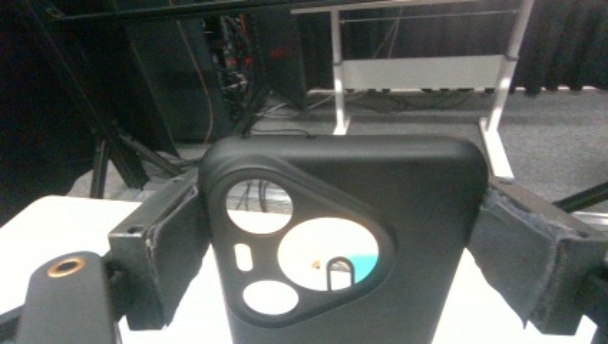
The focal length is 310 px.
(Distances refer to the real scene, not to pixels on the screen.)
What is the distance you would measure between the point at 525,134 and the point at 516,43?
0.507 meters

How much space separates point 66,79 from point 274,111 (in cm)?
111.4

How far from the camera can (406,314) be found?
97mm

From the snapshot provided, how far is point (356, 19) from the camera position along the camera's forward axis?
5.089 ft

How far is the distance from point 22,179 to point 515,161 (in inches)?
80.52

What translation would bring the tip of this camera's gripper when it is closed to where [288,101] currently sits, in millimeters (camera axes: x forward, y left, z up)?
(1696, 92, 414)

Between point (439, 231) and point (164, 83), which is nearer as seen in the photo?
point (439, 231)

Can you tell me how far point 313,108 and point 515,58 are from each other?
3.564ft

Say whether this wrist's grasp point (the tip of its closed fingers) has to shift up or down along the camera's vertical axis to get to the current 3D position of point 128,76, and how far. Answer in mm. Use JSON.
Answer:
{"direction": "up", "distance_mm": 395}

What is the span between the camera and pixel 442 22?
1.572 meters

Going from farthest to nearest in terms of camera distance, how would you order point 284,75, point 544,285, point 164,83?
point 284,75 → point 164,83 → point 544,285

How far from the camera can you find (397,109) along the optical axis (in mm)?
1863

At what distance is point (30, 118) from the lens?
116.6 cm

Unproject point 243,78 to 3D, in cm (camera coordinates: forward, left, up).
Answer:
(180.0, 34.8, 53.9)

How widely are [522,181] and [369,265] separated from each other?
4.970ft

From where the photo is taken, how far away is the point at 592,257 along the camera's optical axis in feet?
0.202

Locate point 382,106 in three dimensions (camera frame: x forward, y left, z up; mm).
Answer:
(1913, -483, 396)

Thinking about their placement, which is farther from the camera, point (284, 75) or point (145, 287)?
point (284, 75)

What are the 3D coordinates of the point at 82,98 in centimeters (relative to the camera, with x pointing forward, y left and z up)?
(124.8, 89.2, 29.5)

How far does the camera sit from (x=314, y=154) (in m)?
0.079

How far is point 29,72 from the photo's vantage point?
1141 mm

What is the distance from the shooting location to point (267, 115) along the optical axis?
6.579 feet

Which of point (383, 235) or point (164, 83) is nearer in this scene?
point (383, 235)

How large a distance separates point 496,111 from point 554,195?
43.8 centimetres

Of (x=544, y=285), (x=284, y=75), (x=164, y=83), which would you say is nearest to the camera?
(x=544, y=285)

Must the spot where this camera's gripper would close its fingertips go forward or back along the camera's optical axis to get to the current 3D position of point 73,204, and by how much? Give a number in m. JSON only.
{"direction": "forward", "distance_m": 0.419}

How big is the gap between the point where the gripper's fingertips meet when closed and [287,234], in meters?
0.031
